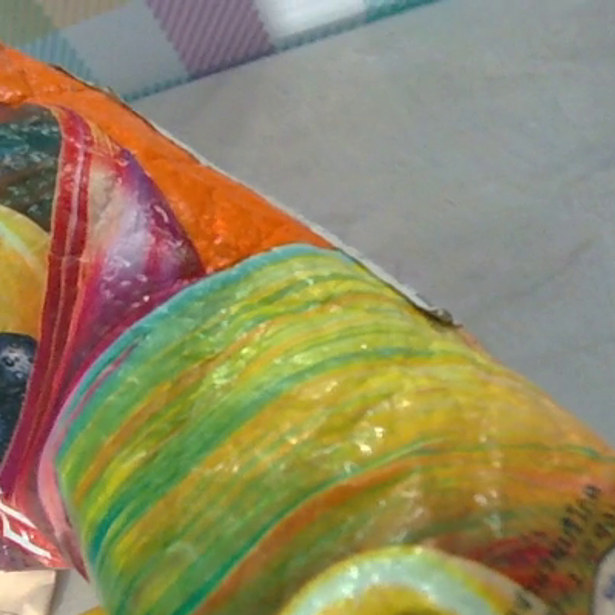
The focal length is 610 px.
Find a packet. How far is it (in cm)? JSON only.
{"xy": [342, 530], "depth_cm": 4.8}
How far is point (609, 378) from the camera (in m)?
0.37
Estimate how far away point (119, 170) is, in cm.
6.2
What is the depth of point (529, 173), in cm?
42.5
